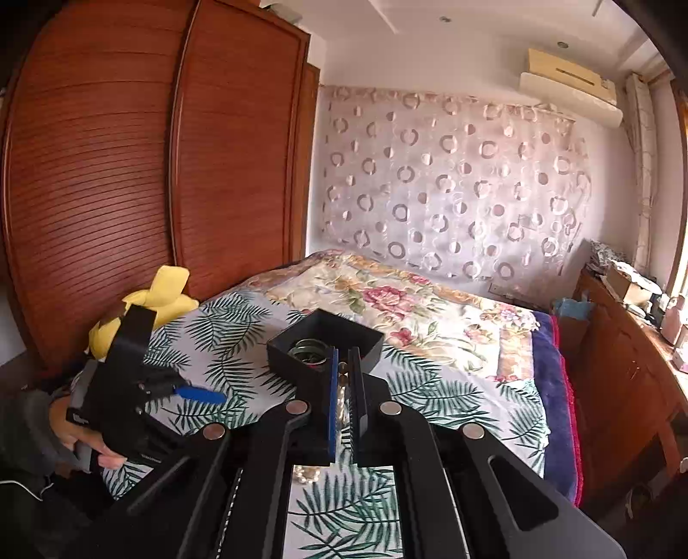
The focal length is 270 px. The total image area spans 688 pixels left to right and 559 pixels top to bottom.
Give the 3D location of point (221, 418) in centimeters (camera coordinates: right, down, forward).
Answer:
(-15.9, 16.8, 29.2)

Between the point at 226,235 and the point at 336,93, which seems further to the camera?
the point at 336,93

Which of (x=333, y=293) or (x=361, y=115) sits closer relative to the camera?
(x=333, y=293)

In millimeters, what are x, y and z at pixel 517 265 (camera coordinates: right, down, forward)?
(1358, -189, 1732)

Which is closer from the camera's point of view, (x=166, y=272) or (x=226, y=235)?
(x=166, y=272)

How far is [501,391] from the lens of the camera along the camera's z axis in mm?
357

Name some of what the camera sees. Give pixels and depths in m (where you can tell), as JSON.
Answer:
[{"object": "bed", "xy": [430, 310], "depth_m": 1.197}, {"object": "ring-patterned curtain", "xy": [452, 180]}, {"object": "tall louvred wooden wardrobe", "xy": [107, 172]}, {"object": "wall air conditioner", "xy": [568, 86]}]

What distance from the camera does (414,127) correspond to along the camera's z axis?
5.780 ft

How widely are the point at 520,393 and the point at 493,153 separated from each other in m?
1.88

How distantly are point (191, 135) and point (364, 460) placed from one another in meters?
1.12

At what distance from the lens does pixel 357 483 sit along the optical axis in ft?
0.76

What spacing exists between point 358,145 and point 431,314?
64.15 inches

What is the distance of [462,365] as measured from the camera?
2.744ft

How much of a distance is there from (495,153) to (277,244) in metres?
1.69

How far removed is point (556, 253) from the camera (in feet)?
4.99

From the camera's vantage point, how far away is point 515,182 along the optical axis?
1540 millimetres

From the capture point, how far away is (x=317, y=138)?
2161 millimetres

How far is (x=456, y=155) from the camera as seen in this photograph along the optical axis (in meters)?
1.70
